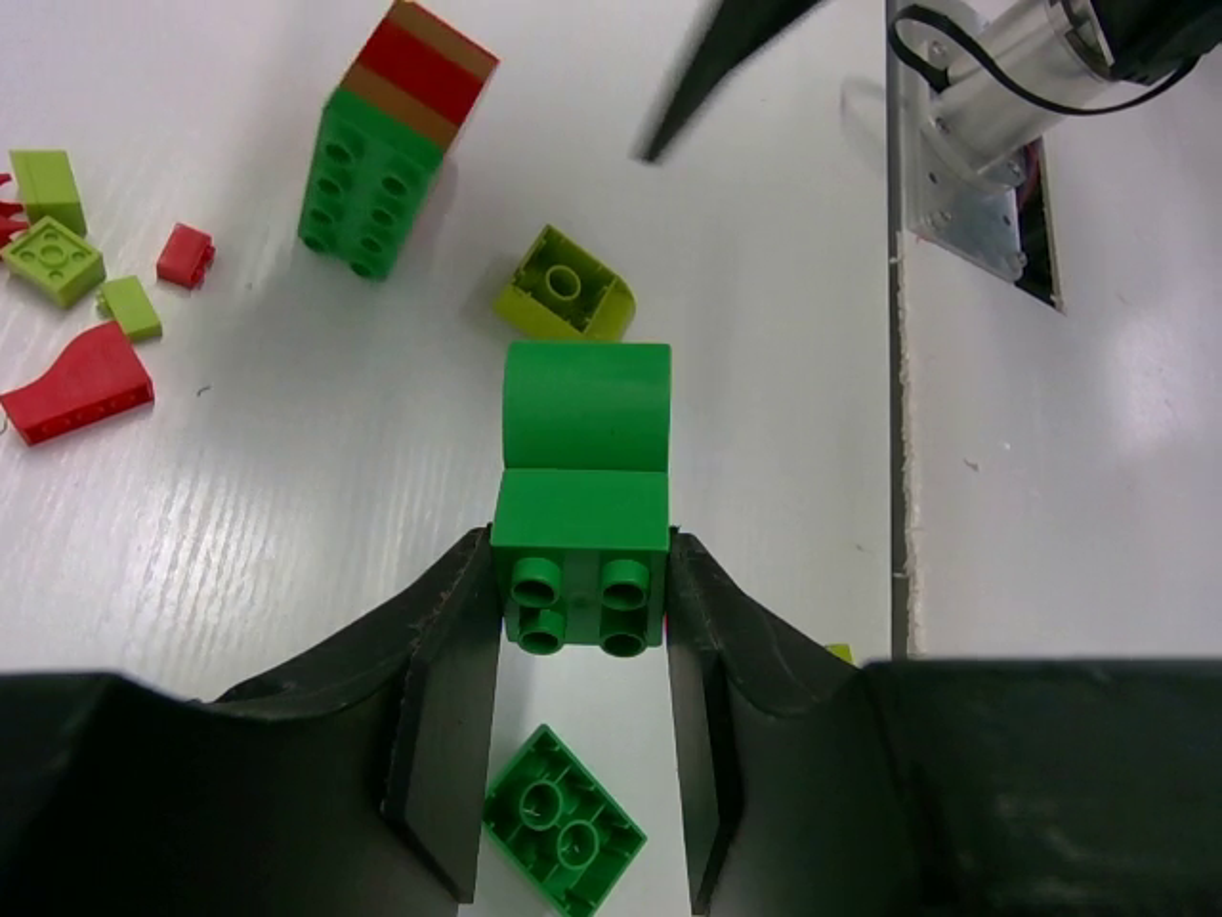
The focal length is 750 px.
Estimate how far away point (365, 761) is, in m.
0.07
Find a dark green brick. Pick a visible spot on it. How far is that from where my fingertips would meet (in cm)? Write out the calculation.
Where the fingertips would meet: pixel (584, 553), depth: about 14.9 cm
Dark green brick: pixel (583, 430), depth: about 14.0 cm
Ahead = object depth - fingertip depth = 14.0 - 14.9 = -0.9 cm
Right of the fingertips: about 0.0 cm
Down from the fingertips: about -2.4 cm
Total distance = sqrt(ahead^2 + right^2 + down^2) = sqrt((-0.9)^2 + 0.0^2 + (-2.4)^2) = 2.6 cm
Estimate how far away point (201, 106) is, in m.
0.24
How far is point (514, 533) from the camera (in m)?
0.13
